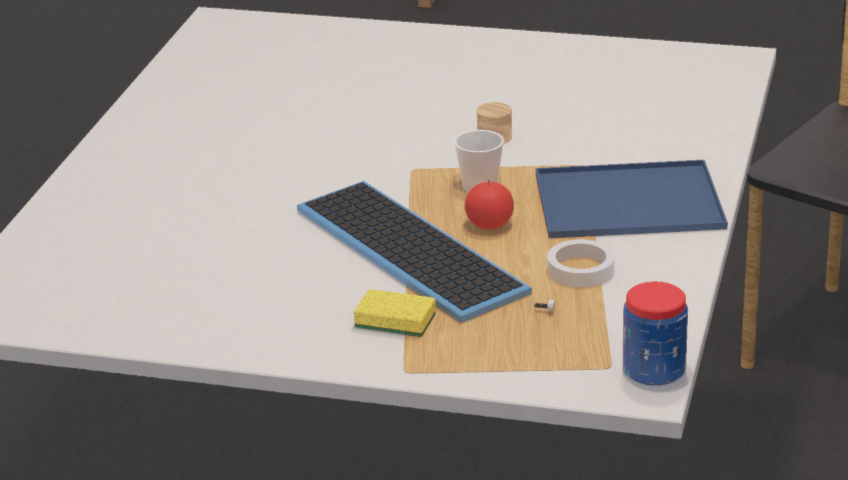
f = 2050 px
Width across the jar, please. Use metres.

0.08 m.

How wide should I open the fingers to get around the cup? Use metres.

0.07 m.

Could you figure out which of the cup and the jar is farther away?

The cup.

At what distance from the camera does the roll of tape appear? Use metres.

3.02 m.

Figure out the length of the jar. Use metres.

0.14 m.

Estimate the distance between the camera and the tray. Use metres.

3.25 m.

